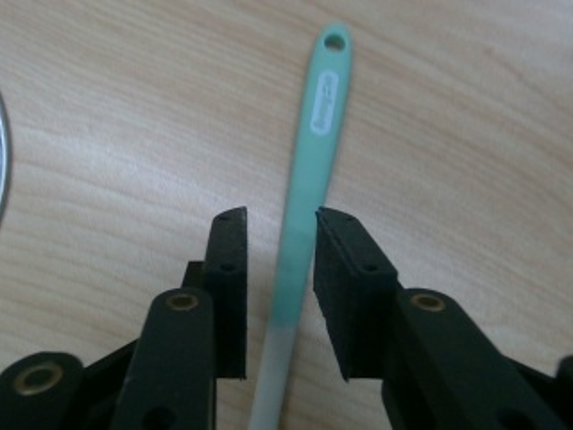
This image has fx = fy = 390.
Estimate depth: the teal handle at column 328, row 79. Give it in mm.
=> 138 millimetres or so.
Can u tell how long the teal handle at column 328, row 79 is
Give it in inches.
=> Around 4.3 inches long.
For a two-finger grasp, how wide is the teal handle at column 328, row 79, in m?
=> 0.012 metres, roughly.
